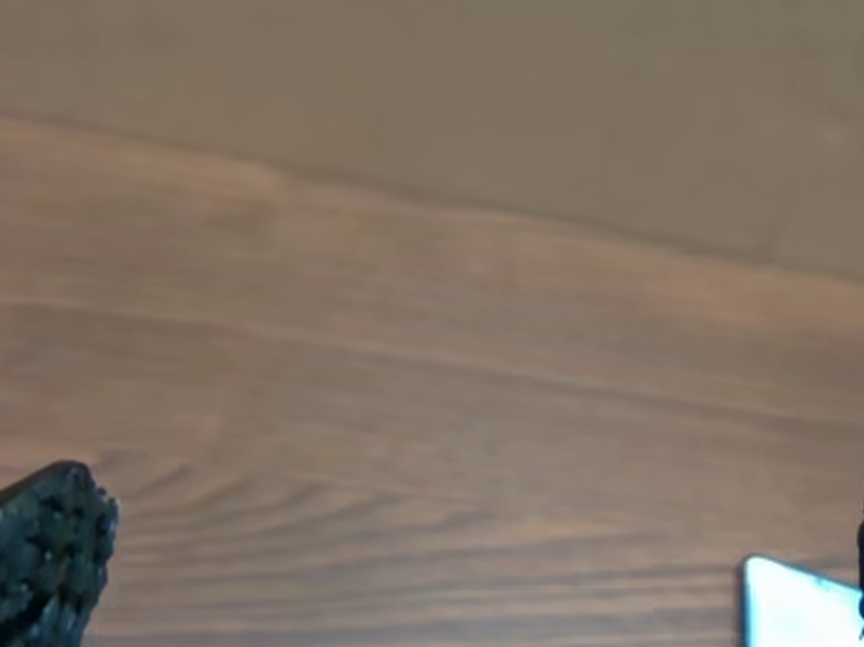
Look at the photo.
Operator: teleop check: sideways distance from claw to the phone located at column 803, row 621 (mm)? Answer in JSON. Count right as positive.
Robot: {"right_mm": 140}
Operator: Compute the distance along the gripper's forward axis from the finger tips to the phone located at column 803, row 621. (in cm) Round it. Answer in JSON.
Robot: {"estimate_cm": 17}
